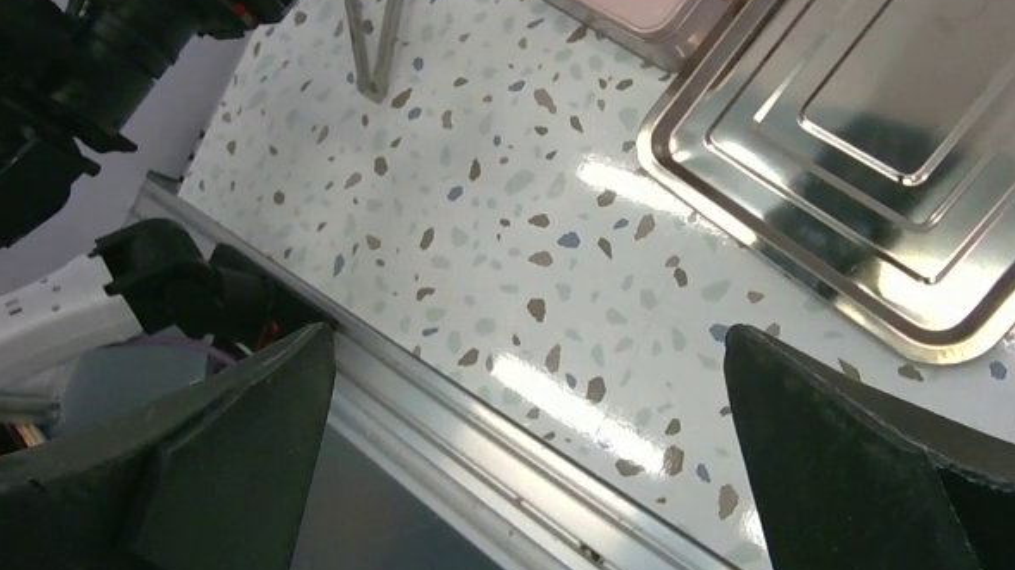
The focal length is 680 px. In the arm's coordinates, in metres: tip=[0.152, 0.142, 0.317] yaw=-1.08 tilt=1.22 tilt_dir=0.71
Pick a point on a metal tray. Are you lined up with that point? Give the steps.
Metal tray: at (871, 130)
Spot straight below the gripper: (789, 415)
Offset right in the image ≈ 0.067 m
Offset up in the image ≈ 0.172 m
Image right, in the arm's axes = (cos(yaw), sin(yaw)) = (cos(-1.08), sin(-1.08)) = (0.471, -0.882)
Image up, in the arm's axes = (-sin(yaw), cos(yaw)) = (0.882, 0.471)
Move = offset right × image right + offset up × image up = 0.067 × (0.471, -0.882) + 0.172 × (0.882, 0.471) = (0.183, 0.022) m
Target = tip + move = (0.152, 0.142) + (0.183, 0.022) = (0.335, 0.164) m
Distance to move = √(0.183² + 0.022²) = 0.184 m
Lined up (within 0.02 m)? 0.184 ≥ 0.02, so no
